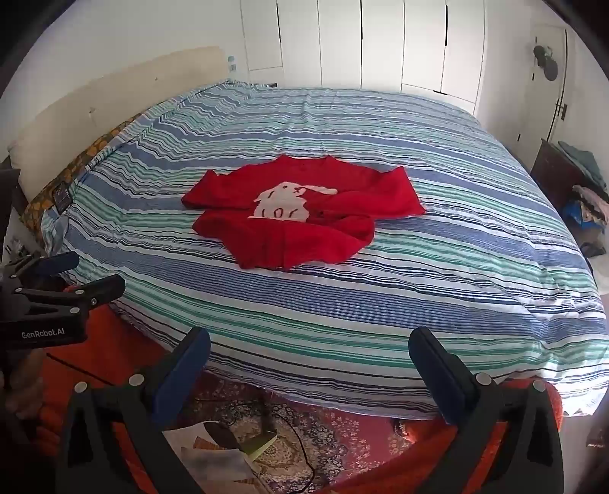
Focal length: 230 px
The surface at (261,422) or the surface at (498,274): which one is nearer the camera?
The surface at (498,274) is nearer the lens.
The surface at (115,257) or the surface at (344,296): which one is nearer the camera?
The surface at (344,296) is nearer the lens.
The surface at (370,440) or the surface at (372,86): which one is nearer the camera?
The surface at (370,440) is nearer the lens.
Depth reading at the surface at (225,101)? [mm]
Somewhere near 1075 mm.
How much is the distance from the surface at (261,422) to the surface at (498,274)? [mm]
It's about 741 mm.
What's the straight distance from the surface at (370,440) over to the surface at (115,257)? [mm]
About 852 mm apart.
